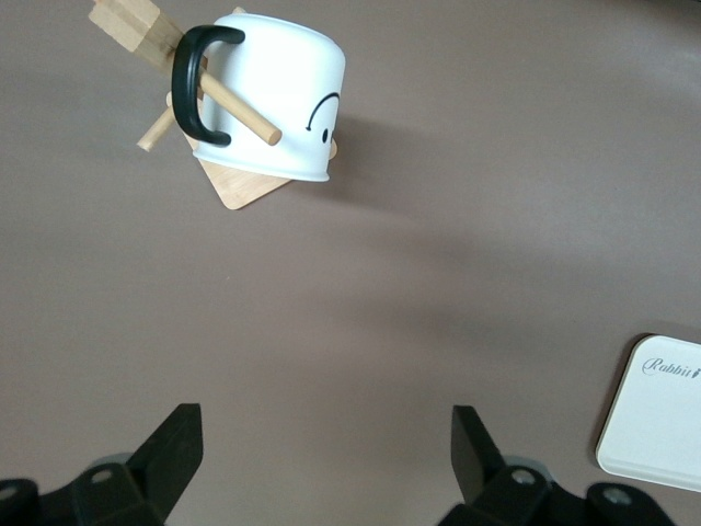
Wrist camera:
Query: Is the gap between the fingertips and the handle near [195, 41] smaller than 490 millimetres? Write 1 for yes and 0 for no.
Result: 1
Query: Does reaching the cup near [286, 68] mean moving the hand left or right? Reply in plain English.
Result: Going by the photo, left.
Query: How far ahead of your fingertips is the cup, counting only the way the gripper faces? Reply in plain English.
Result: 87 millimetres from the fingertips.
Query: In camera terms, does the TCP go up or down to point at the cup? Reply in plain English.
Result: Direction: up.
